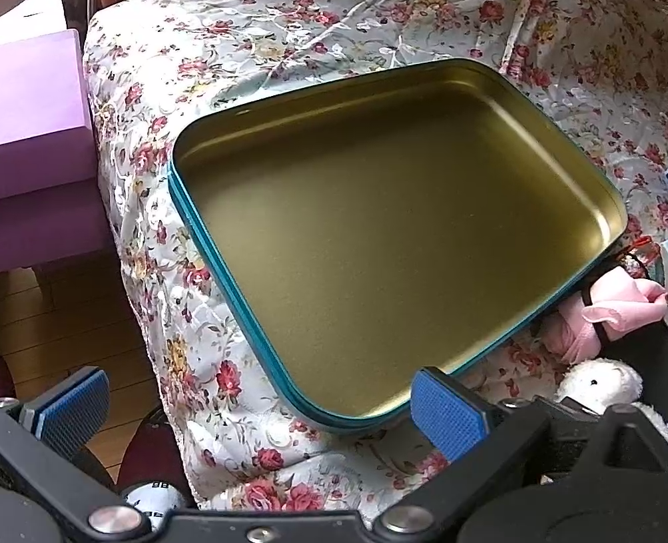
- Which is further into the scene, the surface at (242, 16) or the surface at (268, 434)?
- the surface at (242, 16)
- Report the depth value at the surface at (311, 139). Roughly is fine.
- around 0.34 m
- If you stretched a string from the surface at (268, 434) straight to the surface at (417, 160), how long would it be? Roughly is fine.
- around 0.21 m
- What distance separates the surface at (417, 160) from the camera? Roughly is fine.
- around 0.35 m
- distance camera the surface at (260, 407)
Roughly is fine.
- around 0.26 m
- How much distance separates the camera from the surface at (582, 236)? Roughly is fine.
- around 0.35 m
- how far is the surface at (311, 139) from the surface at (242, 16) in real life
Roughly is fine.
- around 0.18 m
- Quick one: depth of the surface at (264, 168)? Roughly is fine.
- around 0.31 m
